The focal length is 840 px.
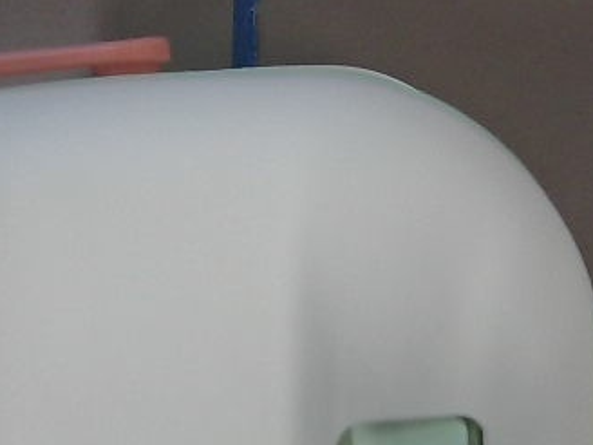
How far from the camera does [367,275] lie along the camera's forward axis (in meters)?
0.14

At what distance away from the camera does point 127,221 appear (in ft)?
0.47

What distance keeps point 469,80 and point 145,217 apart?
0.643ft

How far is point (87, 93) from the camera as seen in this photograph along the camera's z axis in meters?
0.16

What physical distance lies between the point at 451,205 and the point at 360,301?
2.3 cm

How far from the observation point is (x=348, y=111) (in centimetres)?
14.7

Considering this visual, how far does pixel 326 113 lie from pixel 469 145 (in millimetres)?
27

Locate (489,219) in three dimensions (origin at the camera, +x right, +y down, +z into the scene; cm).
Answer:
(3.4, 0.0, 14.6)

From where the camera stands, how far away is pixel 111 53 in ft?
0.59

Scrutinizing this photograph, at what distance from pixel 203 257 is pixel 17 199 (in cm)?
3.3

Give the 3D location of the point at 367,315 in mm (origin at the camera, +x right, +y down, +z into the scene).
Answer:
(12, 16, 142)

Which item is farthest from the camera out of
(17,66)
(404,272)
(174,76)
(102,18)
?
(102,18)

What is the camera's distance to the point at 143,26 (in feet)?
1.04

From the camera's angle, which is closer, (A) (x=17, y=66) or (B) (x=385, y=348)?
(B) (x=385, y=348)

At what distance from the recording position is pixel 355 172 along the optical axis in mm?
142

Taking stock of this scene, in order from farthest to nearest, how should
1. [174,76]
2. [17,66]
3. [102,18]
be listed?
[102,18], [17,66], [174,76]

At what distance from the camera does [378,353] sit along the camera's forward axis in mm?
143

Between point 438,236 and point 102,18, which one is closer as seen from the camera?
point 438,236

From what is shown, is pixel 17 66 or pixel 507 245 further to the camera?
pixel 17 66

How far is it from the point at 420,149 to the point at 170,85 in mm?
49

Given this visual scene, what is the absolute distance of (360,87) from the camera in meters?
0.15

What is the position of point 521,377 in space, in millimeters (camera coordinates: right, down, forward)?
(40, 28, 147)

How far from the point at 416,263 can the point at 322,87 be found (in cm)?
3.7
